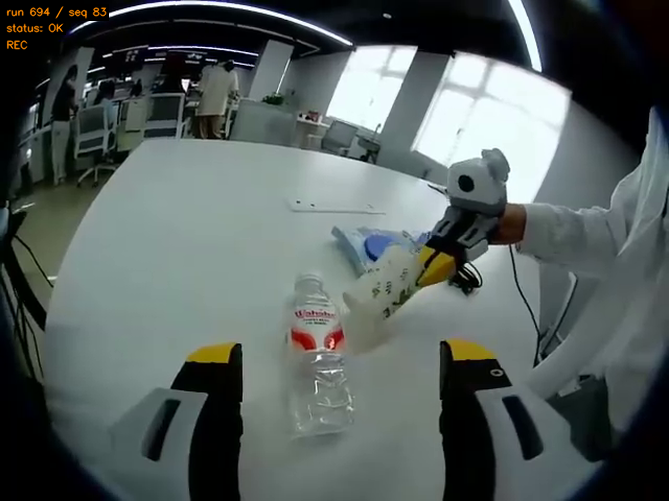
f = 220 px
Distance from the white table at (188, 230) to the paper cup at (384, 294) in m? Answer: 0.30
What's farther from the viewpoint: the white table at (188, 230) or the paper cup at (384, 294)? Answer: white table
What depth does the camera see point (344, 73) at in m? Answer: 3.54
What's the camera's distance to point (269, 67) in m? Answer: 3.89
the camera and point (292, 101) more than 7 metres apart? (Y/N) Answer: N.
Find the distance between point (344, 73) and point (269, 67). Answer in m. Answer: 2.10
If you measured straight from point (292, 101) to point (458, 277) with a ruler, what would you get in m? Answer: 6.33
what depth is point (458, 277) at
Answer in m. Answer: 0.43
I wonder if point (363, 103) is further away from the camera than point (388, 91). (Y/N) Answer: Y.
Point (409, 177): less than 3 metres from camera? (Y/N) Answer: Y.
